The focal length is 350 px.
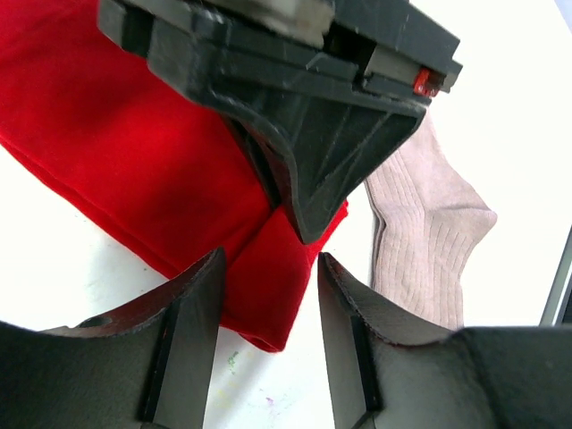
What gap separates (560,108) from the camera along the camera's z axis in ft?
1.248

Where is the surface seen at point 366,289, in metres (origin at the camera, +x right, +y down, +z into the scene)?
(0.024, 0.021, 0.102)

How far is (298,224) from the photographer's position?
0.152 metres

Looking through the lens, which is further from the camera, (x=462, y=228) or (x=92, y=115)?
(x=462, y=228)

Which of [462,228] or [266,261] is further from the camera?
[462,228]

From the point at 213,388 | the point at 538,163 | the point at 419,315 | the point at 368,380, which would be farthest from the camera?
the point at 538,163

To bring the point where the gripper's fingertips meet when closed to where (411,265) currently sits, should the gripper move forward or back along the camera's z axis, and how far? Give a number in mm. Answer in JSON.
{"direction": "forward", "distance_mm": 71}

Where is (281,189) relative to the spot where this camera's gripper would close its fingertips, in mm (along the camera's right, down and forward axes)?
(5, -29, -10)

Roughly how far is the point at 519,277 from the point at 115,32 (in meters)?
0.337

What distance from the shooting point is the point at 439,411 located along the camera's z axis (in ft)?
0.134

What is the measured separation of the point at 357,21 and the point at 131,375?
83 mm

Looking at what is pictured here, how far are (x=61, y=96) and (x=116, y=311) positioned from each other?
11.0cm

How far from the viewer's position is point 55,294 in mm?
138

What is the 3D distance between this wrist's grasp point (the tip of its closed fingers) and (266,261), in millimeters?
11

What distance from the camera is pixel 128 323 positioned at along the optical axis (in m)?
0.072

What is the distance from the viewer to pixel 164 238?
156 millimetres

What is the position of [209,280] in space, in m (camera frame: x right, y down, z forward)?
(-0.025, 0.021, 0.118)

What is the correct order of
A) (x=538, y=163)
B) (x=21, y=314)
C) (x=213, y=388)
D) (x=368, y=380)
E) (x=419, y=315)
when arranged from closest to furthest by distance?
1. (x=368, y=380)
2. (x=21, y=314)
3. (x=213, y=388)
4. (x=419, y=315)
5. (x=538, y=163)

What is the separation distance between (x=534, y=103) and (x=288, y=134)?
1.209ft

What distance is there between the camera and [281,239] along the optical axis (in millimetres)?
163

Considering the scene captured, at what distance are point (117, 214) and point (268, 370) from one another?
0.105 meters

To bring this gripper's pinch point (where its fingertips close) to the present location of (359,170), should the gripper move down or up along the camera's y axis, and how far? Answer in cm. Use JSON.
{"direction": "up", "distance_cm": 3.8}

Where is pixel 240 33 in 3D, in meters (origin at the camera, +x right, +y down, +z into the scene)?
(-0.008, -0.035, 0.066)

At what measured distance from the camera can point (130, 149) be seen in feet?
0.510

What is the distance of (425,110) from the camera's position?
0.130 meters

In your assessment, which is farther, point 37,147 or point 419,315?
point 419,315

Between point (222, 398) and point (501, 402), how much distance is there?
0.159 meters
